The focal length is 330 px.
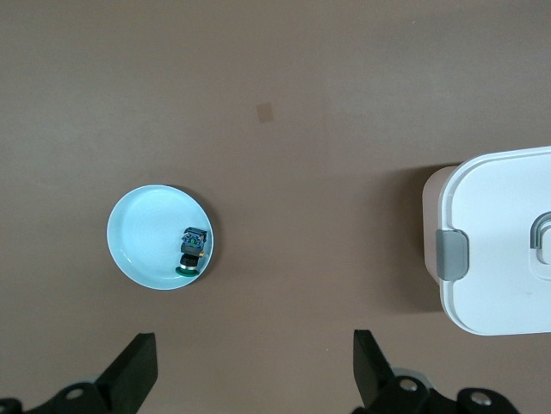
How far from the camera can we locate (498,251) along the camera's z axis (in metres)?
0.406

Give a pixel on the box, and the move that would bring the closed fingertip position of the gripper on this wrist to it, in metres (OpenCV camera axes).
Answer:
(499, 241), offset (0.281, -0.025, 0.240)

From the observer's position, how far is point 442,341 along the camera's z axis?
59.8 centimetres

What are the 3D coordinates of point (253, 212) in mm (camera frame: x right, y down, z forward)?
(-42, 3, 573)

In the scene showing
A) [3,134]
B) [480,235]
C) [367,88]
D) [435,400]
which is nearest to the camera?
[435,400]

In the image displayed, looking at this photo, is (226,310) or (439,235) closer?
(439,235)

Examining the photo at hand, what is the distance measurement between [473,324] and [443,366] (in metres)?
0.235

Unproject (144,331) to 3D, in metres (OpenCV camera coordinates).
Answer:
(-0.252, 0.227, 0.625)

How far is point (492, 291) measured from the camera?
416 mm

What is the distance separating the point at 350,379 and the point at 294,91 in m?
0.526

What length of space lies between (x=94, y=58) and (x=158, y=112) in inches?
5.31

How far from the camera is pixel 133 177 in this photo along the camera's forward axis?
573 mm

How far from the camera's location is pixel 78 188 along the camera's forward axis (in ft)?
1.907

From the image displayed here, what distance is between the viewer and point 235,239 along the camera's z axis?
1.915ft

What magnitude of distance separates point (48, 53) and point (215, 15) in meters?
0.284

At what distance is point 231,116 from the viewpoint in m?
0.546

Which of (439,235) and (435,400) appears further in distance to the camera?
(439,235)

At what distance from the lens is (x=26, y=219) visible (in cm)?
59.6
